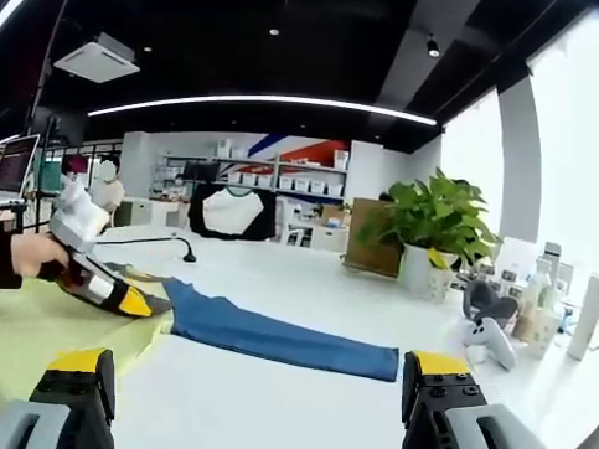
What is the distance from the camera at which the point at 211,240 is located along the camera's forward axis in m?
1.063

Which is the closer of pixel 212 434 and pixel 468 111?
pixel 212 434

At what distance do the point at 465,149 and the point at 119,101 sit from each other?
6195mm

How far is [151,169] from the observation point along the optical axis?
5499mm

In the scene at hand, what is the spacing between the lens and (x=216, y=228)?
4.195ft

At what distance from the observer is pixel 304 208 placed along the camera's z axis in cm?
361.8

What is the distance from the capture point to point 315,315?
45.4 cm

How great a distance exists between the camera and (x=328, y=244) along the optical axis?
10.026ft

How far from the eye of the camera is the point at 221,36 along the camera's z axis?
2.441m

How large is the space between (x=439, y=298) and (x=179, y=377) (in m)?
0.647

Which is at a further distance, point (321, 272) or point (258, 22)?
point (258, 22)

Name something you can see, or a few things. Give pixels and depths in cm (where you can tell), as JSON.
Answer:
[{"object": "template", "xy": [273, 337], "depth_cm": 33.2}, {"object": "garment", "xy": [25, 329]}]

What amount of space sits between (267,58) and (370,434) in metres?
3.739

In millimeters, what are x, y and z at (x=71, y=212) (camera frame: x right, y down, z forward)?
(-274, -18, 228)

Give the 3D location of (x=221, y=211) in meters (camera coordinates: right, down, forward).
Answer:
(-0.407, -0.070, 1.324)

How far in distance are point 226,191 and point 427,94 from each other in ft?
10.850

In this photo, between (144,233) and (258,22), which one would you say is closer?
(144,233)

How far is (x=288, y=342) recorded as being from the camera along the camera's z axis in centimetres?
32.9
